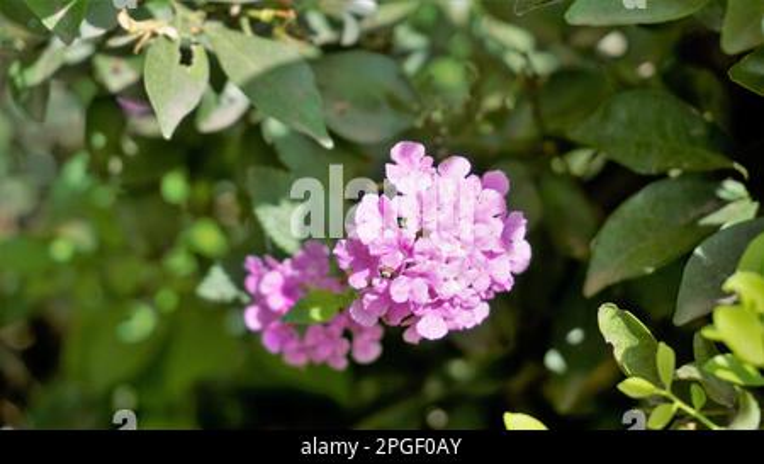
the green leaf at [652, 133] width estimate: 1.9 cm
